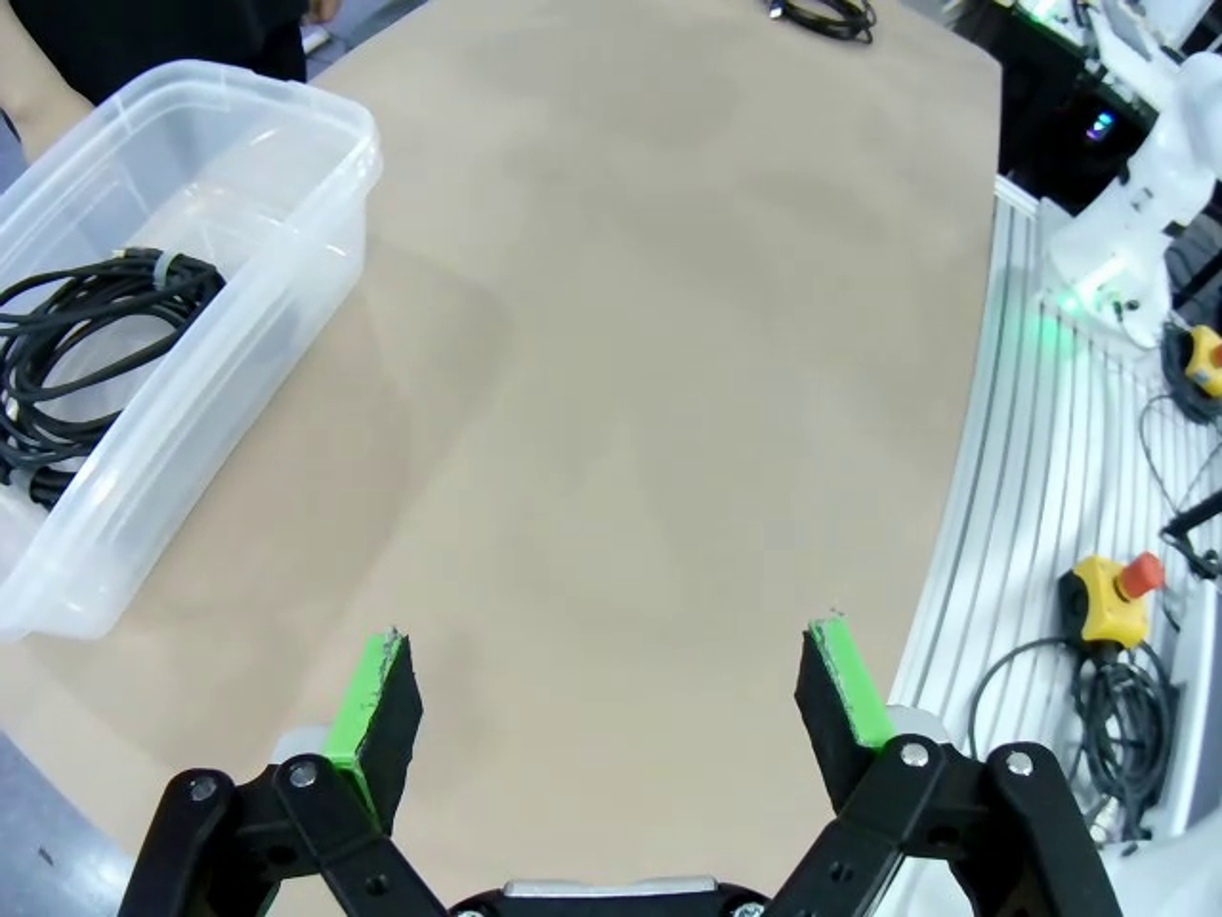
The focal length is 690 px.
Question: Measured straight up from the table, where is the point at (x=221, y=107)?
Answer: about 9.0 cm

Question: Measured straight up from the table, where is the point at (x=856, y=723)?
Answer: about 24.9 cm

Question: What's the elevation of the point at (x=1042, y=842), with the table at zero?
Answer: about 27.7 cm

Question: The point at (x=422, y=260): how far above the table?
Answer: about 0.0 cm

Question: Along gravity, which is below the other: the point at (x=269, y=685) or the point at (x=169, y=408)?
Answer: the point at (x=269, y=685)

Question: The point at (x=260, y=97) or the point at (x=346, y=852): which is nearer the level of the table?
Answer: the point at (x=260, y=97)

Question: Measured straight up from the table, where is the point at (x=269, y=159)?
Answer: about 5.9 cm

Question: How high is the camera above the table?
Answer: about 34.9 cm

